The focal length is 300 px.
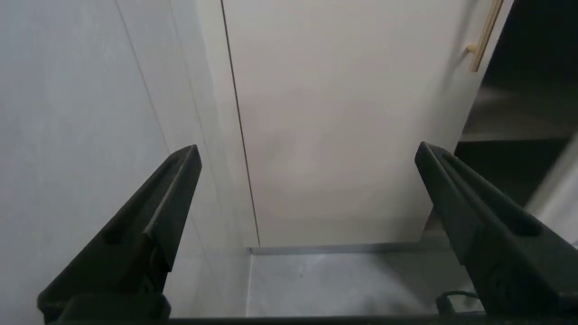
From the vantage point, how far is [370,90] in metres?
0.47

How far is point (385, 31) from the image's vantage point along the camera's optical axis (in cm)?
41.0

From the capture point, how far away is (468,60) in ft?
1.46

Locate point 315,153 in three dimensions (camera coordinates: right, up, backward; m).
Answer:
(0.048, 0.023, -0.542)

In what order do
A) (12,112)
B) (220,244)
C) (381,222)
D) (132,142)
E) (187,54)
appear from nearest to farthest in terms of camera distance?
(12,112)
(132,142)
(187,54)
(220,244)
(381,222)

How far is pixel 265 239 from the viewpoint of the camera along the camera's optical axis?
2.321 ft

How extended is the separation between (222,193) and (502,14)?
491mm

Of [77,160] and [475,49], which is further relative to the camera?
[475,49]

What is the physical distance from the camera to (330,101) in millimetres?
475

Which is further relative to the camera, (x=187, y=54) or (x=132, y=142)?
(x=187, y=54)

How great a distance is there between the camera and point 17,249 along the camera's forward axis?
13.1cm

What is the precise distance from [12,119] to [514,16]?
1.820 ft

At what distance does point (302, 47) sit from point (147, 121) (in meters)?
0.26

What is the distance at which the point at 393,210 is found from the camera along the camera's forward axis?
65.5 centimetres

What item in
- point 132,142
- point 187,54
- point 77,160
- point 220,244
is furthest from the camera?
point 220,244

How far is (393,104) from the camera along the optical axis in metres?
0.48

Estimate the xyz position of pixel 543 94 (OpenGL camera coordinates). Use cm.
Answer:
(42.4, 11.9, -48.8)

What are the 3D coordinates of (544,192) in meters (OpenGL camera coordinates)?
(0.550, -0.060, -0.629)

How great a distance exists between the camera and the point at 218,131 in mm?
472

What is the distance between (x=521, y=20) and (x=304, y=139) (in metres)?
0.36

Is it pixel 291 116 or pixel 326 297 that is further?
pixel 326 297

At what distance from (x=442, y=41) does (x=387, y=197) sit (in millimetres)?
321

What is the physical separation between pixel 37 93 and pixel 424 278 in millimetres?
849
